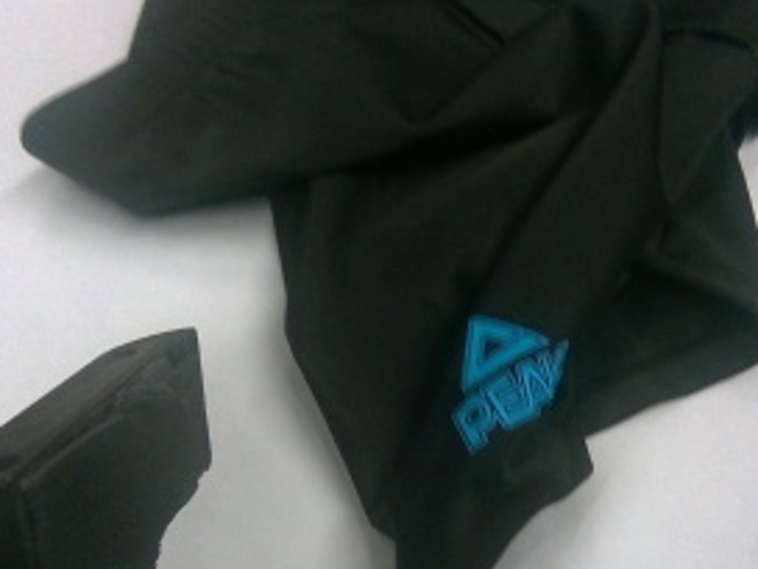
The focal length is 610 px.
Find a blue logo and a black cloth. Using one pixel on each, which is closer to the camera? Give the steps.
Blue logo: at (514, 366), depth ≈ 13.6 cm
Black cloth: at (483, 143), depth ≈ 20.3 cm
Compare the depths: 13.6 < 20.3
Closer to the camera: blue logo
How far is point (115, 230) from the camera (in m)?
0.194
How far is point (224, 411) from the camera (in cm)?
17.3
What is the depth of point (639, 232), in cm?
16.9
